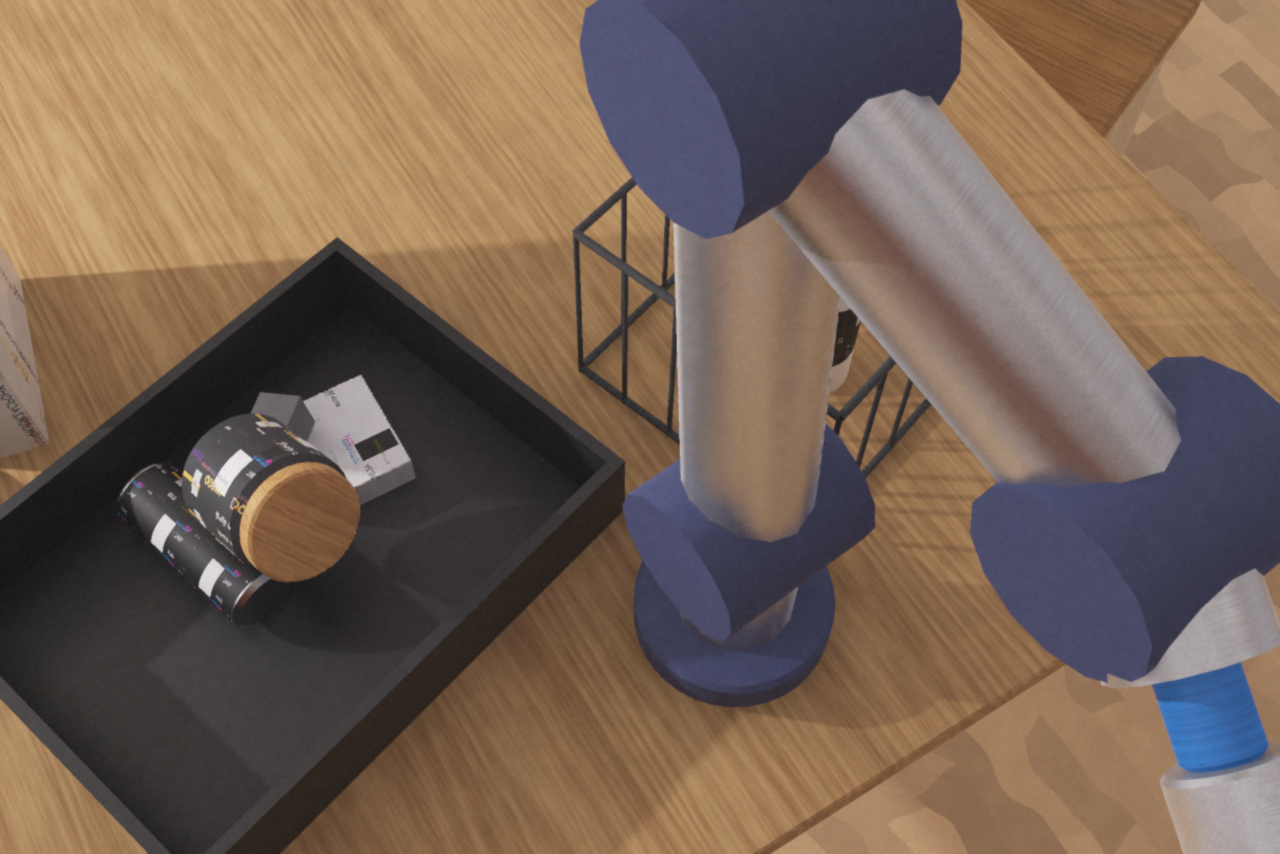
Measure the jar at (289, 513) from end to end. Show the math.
Real span ≈ 12.3 cm
Endpoints: (199, 441), (341, 555)
Apparent span = √((341 - 199)² + (555 - 441)²) = 182 px
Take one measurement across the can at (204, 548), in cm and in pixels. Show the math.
Real span ≈ 14.0 cm
Endpoints: (133, 477), (270, 614)
Apparent span = √((270 - 133)² + (614 - 477)²) = 194 px
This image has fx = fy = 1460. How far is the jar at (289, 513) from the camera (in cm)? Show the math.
Depth = focal length · real span / apparent span = 1460 · 12.3 / 182 = 98.7 cm
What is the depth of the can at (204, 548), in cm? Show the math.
Depth = focal length · real span / apparent span = 1460 · 14.0 / 194 = 105.4 cm
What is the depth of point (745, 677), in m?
0.997
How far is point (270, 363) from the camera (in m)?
1.149
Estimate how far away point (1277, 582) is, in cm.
208.6
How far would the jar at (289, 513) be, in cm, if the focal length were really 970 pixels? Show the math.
Depth = focal length · real span / apparent span = 970 · 12.3 / 182 = 65.6 cm
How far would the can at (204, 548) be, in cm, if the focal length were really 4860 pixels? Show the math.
Depth = focal length · real span / apparent span = 4860 · 14.0 / 194 = 350.7 cm
